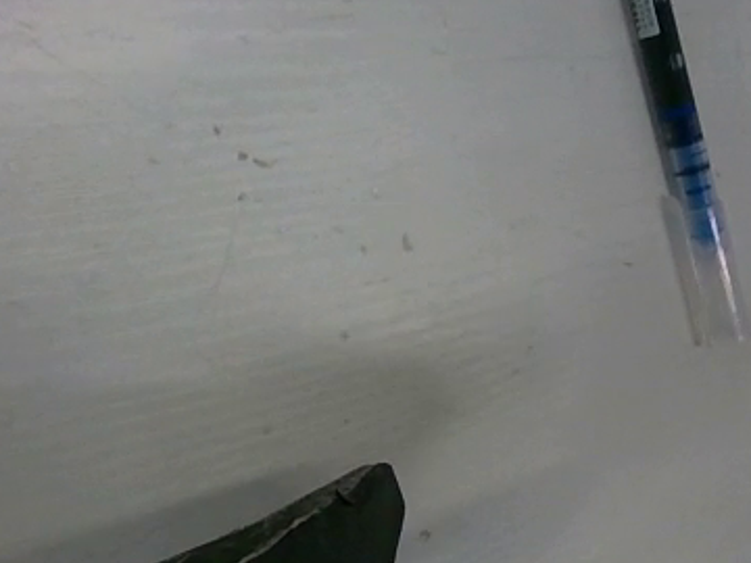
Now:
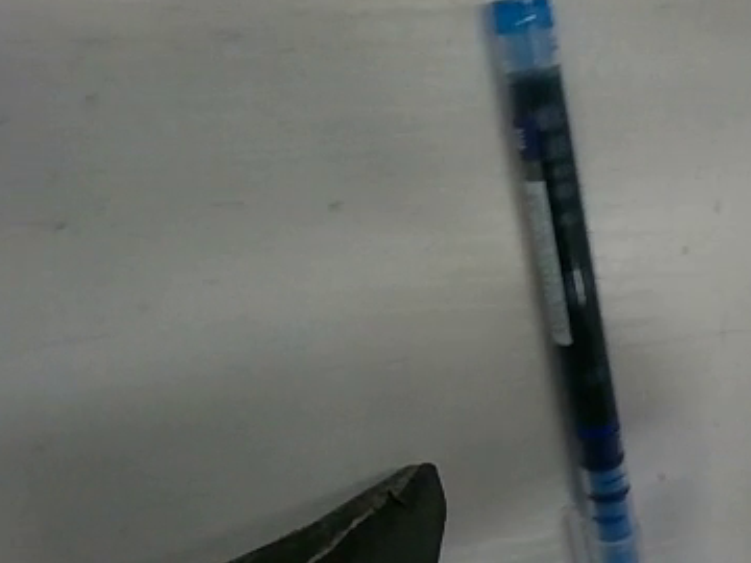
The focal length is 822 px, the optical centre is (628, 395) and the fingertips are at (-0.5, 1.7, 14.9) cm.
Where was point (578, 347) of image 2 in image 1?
[662, 37]
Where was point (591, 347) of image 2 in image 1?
[671, 36]
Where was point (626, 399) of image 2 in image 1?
[696, 84]
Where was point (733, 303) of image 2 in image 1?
[742, 24]
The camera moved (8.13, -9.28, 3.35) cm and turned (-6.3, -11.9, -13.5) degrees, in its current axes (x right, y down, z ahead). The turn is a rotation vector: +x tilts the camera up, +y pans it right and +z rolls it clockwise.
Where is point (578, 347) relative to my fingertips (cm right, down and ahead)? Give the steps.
Same point in image 1: (662, 37)
Lens distortion: small
Corrected for the turn = (662, 37) rotated by (6.3, 11.9, 13.5) degrees = (947, -53)
Parallax in y = -53 - 347 = -400 px
Pixels from centre = -53 - 395 = -448 px
Depth = (focal length × move down - pixels from centre × move ahead) / parallax = (822 × (-9.28) - (-448) × 3.35) / (-400) = (-7628.16 - (-1500.8)) / (-400) = -6127.36 / (-400) = 15.3 cm
Right of the camera = (x - centre x) × depth / focal length = (578 - 628) × 15.3 / 822 = -0.9 cm
Down from the camera = (y - centre y) × depth / focal length = (347 - 395) × 15.3 / 822 = -0.9 cm
From the fingertips = (right, down, depth) - fingertips = (-0.9, -0.9, 15.3) - (-0.5, 1.7, 14.9) = (-0.4, -2.6, 0.4) cm
Between the fingers? no
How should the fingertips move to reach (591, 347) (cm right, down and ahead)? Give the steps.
Same point in image 1: (671, 36)
Lens distortion: small
Corrected for the turn = (671, 36) rotated by (6.3, 11.9, 13.5) degrees = (957, -53)
Parallax in y = -53 - 347 = -400 px
Pixels from centre = -53 - 395 = -448 px
Depth = (focal length × move down - pixels from centre × move ahead) / parallax = (822 × (-9.28) - (-448) × 3.35) / (-400) = (-7628.16 - (-1500.8)) / (-400) = -6127.36 / (-400) = 15.3 cm
Right of the camera = (x - centre x) × depth / focal length = (591 - 628) × 15.3 / 822 = -0.7 cm
Down from the camera = (y - centre y) × depth / focal length = (347 - 395) × 15.3 / 822 = -0.9 cm
From the fingertips = (right, down, depth) - fingertips = (-0.7, -0.9, 15.3) - (-0.5, 1.7, 14.9) = (-0.2, -2.6, 0.4) cm
Between the fingers? no
